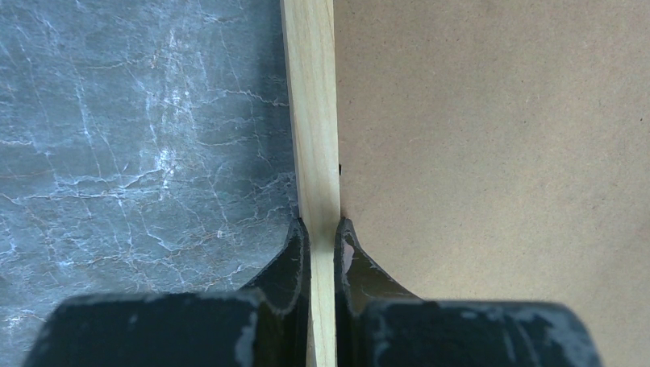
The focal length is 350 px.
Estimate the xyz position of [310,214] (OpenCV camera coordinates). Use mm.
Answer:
(-5, 12, 135)

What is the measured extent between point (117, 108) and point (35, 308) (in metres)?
0.098

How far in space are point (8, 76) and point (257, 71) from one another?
0.079 m

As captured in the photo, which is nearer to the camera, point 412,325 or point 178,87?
point 412,325

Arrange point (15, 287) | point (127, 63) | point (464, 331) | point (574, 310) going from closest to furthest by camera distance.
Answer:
point (464, 331) < point (127, 63) < point (15, 287) < point (574, 310)

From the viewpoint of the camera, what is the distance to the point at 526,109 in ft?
0.474

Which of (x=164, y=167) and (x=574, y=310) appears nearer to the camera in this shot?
(x=164, y=167)

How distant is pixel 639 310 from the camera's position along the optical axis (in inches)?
8.84

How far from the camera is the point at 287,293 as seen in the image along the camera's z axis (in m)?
0.075

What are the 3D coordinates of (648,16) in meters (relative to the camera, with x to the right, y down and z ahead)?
(0.130, -0.067, 0.137)

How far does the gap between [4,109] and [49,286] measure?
7.4 cm

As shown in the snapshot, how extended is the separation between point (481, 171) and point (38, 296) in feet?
0.647

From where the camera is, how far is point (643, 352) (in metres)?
0.252

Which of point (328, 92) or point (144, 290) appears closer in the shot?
point (328, 92)

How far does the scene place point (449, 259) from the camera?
17.3 cm

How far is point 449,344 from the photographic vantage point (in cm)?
3.1

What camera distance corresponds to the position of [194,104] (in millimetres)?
127

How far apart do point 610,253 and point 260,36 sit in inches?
8.63

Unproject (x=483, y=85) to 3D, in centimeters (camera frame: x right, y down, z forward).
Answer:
(6.3, -3.9, 13.7)

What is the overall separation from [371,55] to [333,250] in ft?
0.236

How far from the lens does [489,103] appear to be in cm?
14.1

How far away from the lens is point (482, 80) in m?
0.136

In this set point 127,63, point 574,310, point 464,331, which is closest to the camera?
point 464,331
